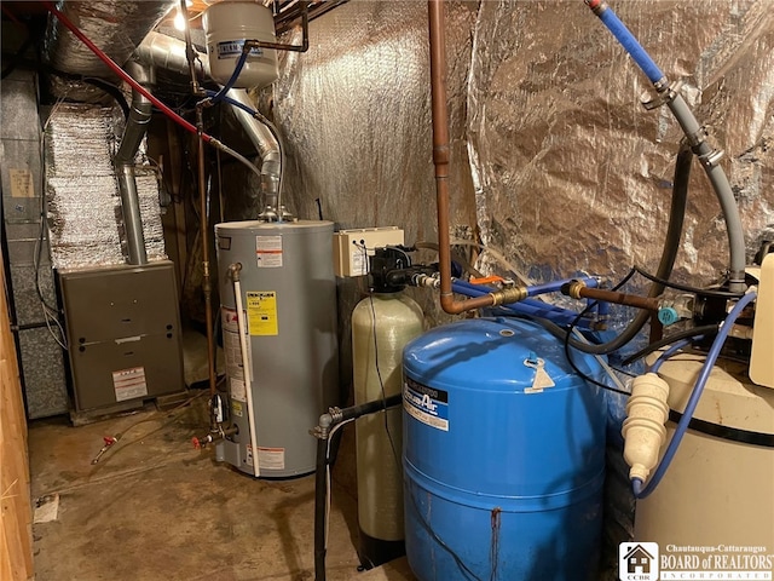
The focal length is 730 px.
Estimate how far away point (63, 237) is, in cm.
439.8
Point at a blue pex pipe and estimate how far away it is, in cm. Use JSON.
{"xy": [692, 401], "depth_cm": 182.2}
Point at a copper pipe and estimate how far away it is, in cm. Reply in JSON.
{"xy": [206, 246], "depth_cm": 385.0}
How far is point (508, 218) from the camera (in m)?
2.738
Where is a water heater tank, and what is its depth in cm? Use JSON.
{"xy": [278, 339], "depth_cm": 348.0}
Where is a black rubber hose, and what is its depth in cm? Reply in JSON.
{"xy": [663, 264], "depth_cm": 216.9}
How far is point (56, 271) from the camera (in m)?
4.420
